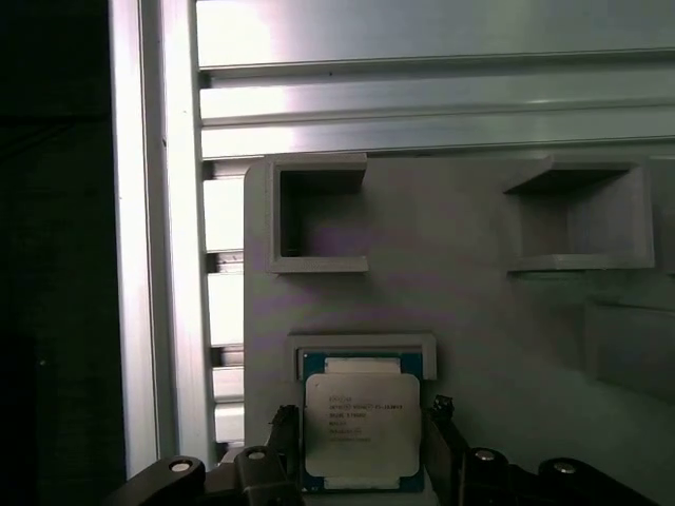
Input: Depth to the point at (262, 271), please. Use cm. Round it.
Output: approx. 17cm
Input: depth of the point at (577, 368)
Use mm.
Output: approx. 173mm
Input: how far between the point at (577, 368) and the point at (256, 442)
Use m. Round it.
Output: approx. 0.14m
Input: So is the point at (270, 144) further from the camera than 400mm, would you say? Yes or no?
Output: no
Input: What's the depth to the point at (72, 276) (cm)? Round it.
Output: approx. 100cm
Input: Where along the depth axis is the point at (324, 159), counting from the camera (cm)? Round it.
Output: approx. 14cm
